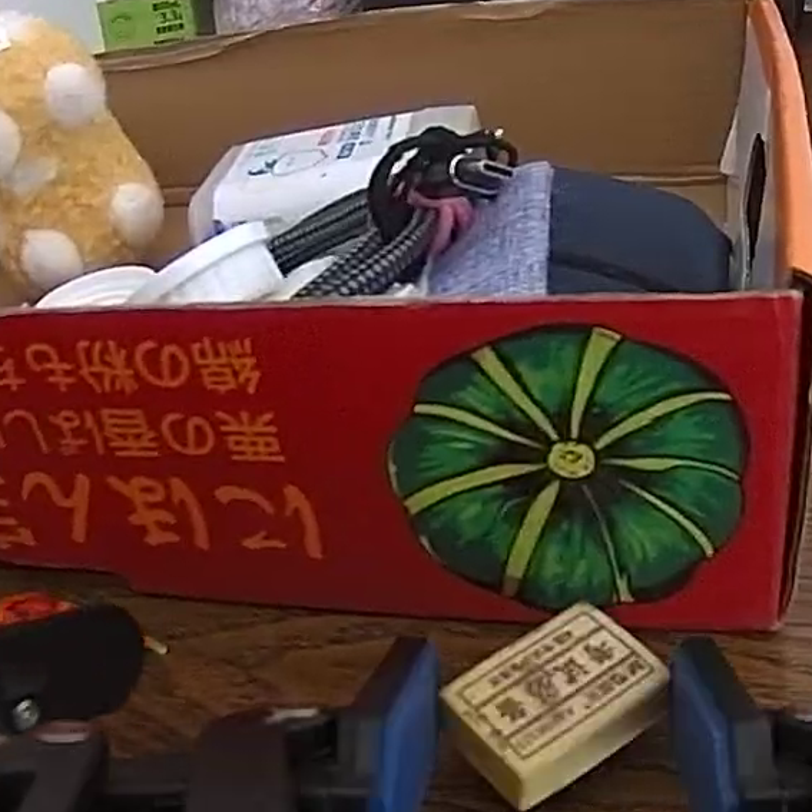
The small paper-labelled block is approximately 0.022m in width.
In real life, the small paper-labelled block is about 0.031m long.
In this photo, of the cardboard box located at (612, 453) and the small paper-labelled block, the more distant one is the cardboard box.
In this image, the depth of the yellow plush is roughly 0.314m.
